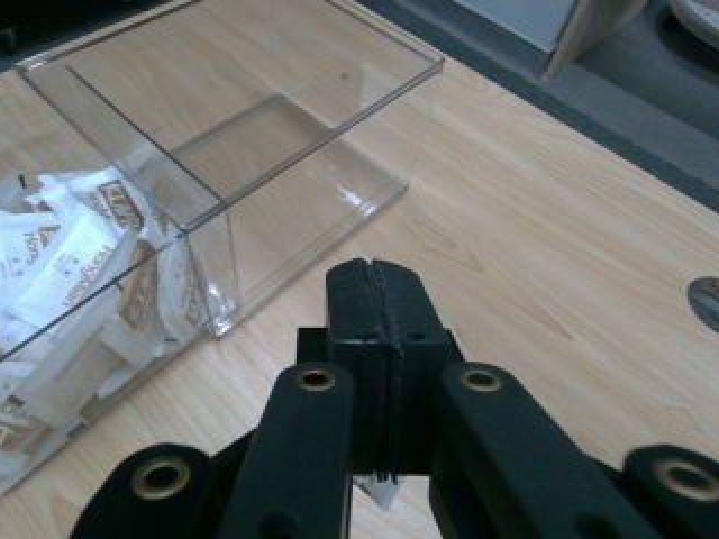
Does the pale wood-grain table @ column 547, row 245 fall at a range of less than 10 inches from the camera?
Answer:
no
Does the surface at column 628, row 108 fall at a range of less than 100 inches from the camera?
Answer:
yes
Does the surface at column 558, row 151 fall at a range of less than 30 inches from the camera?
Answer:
yes
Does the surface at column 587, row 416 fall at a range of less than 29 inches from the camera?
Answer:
yes
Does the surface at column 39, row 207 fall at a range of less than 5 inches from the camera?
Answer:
no
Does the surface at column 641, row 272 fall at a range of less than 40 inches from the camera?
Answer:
yes
